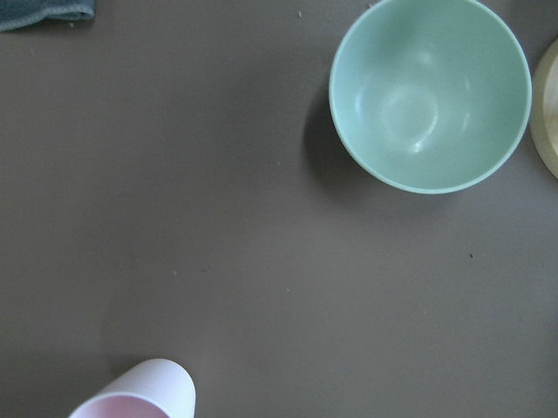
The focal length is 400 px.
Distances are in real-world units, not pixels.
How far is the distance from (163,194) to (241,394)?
0.171 metres

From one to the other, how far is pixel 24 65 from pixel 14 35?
1.02 inches

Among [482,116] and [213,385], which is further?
[213,385]

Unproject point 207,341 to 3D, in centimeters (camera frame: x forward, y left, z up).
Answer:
(31.9, 5.8, -10.6)

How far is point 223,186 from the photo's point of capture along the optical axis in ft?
1.051

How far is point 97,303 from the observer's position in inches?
12.52

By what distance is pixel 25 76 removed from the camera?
31.8 cm

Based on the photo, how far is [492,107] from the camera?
28.4 centimetres

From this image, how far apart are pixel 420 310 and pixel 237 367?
6.00 inches

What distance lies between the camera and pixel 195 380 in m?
0.319

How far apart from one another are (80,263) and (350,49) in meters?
0.259

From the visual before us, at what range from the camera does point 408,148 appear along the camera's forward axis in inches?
12.36

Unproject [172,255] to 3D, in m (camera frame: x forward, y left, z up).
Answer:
(0.319, 0.085, -0.038)

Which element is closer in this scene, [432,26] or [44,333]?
[432,26]

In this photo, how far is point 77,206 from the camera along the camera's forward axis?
31.8 centimetres

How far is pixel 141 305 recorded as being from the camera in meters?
0.319

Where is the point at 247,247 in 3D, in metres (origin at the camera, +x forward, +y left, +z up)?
(0.320, 0.026, -0.032)

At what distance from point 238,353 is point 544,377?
247 millimetres

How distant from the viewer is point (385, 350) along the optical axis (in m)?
0.321

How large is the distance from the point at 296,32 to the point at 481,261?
0.774 ft

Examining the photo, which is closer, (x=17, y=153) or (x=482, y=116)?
(x=482, y=116)
